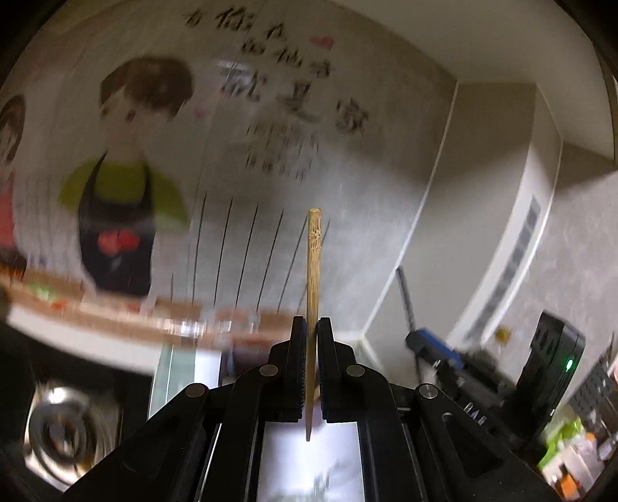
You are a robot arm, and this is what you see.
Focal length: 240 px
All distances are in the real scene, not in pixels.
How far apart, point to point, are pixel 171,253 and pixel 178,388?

24 centimetres

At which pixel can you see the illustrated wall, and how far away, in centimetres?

240,162, 31 centimetres

